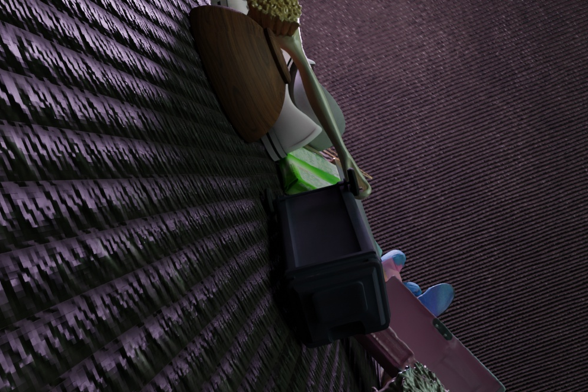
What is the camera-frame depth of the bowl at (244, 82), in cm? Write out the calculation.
Opposite edges: (199, 6), (258, 140)
Actual span parallel to the image plane: about 15.5 cm
Span in the image = sqrt((258 - 199)^2 + (140 - 6)^2) = 146 px
Focal length: about 540 px
Distance from the camera = focal length * actual span / span in the image = 540 * 15.5 / 146 = 57.3 cm
